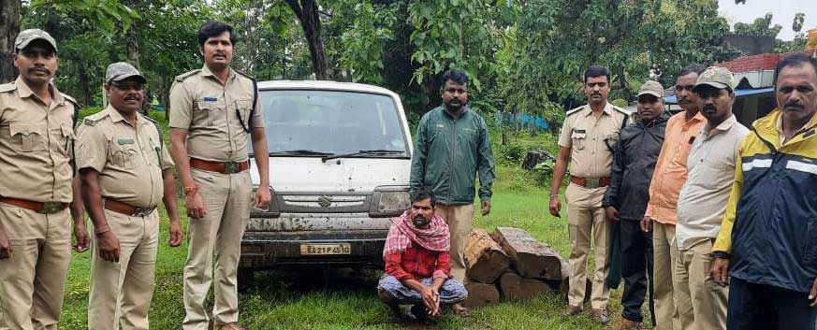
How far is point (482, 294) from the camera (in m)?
5.176
